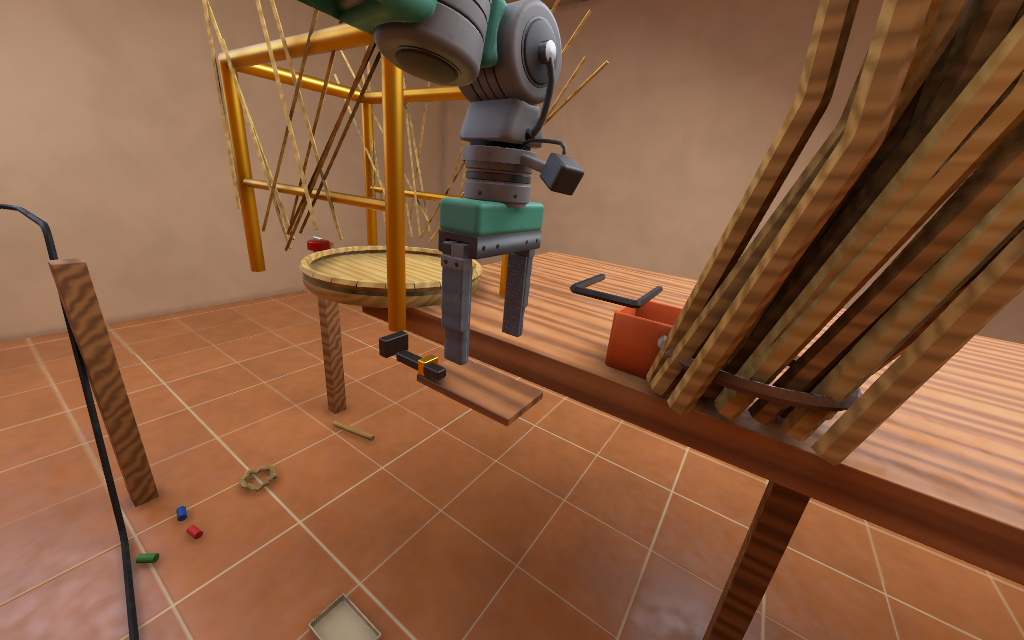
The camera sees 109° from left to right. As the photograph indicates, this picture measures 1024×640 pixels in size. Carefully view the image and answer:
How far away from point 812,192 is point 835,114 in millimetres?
2870

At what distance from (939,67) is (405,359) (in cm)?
54.4

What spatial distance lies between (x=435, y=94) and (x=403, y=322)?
0.496m

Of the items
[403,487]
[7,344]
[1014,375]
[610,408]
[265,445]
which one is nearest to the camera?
[610,408]

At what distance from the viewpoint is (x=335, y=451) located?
4.669ft

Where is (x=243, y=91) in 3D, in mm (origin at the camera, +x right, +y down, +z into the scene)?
(-1810, -1541, 2498)

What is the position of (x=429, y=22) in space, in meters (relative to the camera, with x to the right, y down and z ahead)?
(-0.051, -0.186, 0.231)

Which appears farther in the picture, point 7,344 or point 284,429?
point 7,344

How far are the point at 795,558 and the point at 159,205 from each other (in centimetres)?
360.3

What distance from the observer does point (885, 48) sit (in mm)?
248

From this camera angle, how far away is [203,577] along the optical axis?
958mm

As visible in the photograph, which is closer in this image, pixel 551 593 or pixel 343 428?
pixel 551 593

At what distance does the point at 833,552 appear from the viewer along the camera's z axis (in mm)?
1198

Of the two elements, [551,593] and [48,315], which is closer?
[551,593]

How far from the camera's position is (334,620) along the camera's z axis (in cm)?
89.1

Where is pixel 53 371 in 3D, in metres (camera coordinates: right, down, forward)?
(-2.164, 0.243, 1.748)

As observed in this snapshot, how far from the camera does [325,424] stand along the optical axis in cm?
156.6

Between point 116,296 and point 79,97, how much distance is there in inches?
42.56

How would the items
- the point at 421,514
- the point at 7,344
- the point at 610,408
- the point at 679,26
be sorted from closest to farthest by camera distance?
1. the point at 610,408
2. the point at 421,514
3. the point at 7,344
4. the point at 679,26

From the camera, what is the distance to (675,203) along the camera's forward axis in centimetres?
287.1

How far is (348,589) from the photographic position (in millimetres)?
962

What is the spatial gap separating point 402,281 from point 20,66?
9.155ft

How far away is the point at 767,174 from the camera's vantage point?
325 mm
